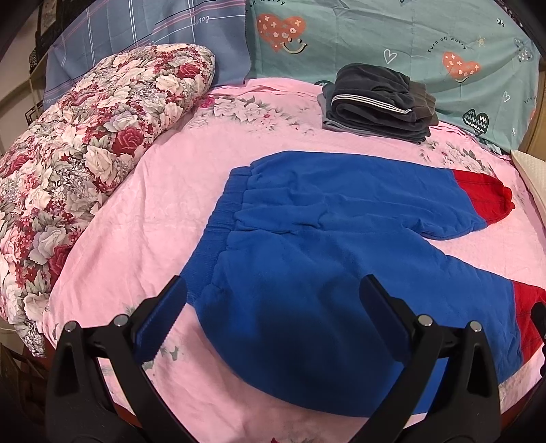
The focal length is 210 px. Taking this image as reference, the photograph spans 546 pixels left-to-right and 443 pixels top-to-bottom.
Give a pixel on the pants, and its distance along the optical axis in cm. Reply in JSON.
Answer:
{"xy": [328, 259], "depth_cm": 19.0}

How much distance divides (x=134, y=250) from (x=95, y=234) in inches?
3.43

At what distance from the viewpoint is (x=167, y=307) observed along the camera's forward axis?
8.3 centimetres

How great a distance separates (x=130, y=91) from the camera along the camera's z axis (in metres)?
0.33

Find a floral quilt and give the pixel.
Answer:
(85, 136)

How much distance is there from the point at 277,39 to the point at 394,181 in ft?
1.81

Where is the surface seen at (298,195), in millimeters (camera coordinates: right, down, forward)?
(31, -26, 252)

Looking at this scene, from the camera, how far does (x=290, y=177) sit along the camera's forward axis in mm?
283

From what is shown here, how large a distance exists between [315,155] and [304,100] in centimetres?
28.5

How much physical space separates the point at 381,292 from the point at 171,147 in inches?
16.83

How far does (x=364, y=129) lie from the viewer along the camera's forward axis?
1.265 feet

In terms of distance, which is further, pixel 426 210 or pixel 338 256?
pixel 426 210

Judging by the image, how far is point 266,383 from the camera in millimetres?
121

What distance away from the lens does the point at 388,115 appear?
333 mm

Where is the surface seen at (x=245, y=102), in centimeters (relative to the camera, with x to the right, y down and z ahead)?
(-7.3, -30.9, 50.6)

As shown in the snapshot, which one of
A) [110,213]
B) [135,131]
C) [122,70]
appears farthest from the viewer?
[122,70]

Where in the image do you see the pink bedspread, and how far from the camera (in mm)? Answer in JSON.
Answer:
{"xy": [164, 191], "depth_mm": 291}

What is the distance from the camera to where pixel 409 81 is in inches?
12.41

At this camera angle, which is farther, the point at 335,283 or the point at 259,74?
the point at 259,74

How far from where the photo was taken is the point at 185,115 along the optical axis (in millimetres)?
471
